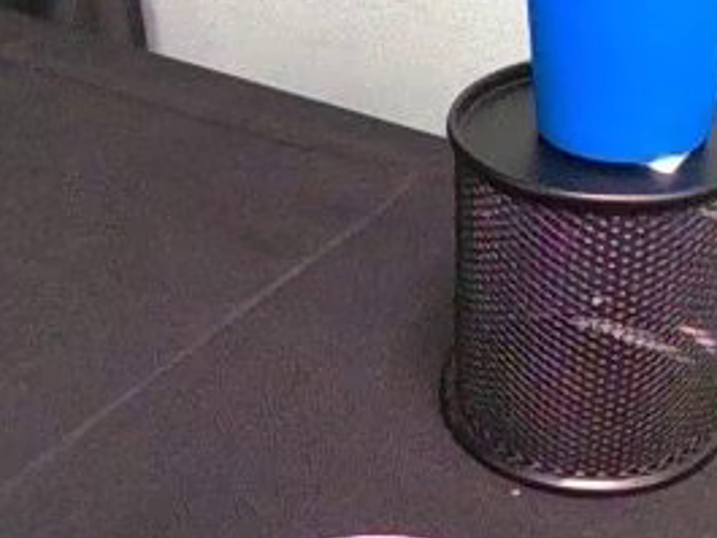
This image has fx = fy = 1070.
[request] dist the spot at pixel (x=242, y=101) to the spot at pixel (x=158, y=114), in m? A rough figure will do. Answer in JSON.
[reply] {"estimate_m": 0.04}
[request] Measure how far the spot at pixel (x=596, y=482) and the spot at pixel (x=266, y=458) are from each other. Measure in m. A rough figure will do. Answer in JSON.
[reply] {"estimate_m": 0.10}
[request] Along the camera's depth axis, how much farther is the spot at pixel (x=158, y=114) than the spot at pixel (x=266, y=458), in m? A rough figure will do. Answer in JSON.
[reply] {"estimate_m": 0.21}
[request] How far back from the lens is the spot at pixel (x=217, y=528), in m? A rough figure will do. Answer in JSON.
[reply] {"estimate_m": 0.30}
